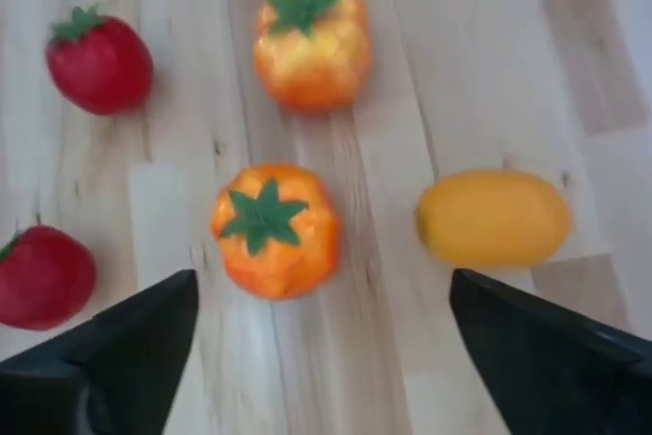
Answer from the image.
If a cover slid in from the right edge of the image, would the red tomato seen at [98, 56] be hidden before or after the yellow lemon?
after
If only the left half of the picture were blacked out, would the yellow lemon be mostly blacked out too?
no
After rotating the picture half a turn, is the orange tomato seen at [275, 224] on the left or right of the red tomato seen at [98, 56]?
left
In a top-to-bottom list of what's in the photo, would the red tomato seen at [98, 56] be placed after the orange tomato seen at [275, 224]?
no
